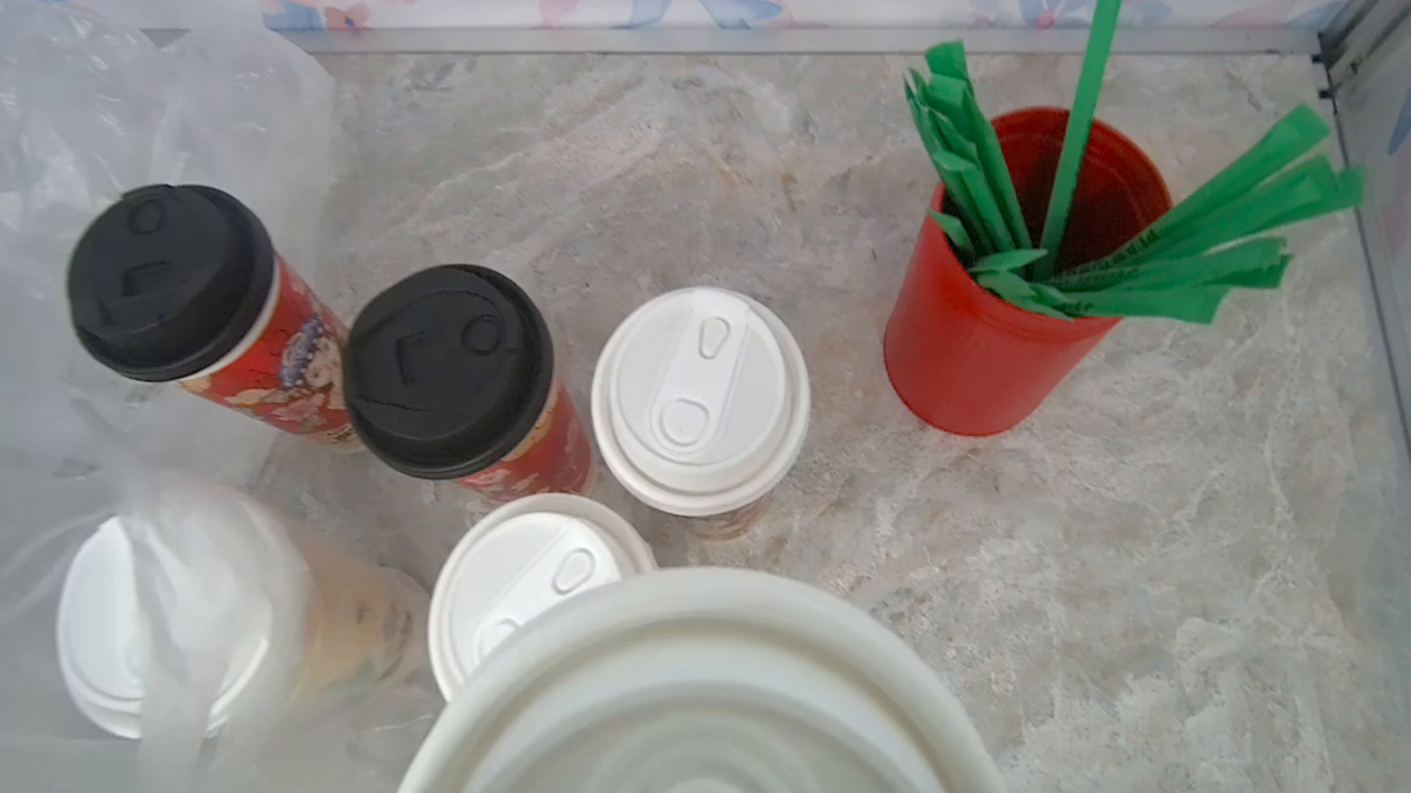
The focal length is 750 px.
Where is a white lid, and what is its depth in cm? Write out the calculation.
Position in the image: (697, 392)
Edge pixels: (701, 288), (701, 516)
Apparent size = 516 − 288 = 228 px
Actual size ≈ 8.7 cm
Depth = focal length × actual size / apparent size = 750 × 8.7 / 228 = 28.6 cm
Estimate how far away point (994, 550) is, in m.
0.45
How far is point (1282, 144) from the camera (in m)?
0.28
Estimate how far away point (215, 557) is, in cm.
29.0
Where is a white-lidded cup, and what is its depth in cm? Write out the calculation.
Position in the image: (205, 593)
Edge pixels: (193, 481), (266, 703)
Apparent size = √((266 − 193)² + (703 − 481)²) = 234 px
Actual size ≈ 8.7 cm
Depth = focal length × actual size / apparent size = 750 × 8.7 / 234 = 27.9 cm
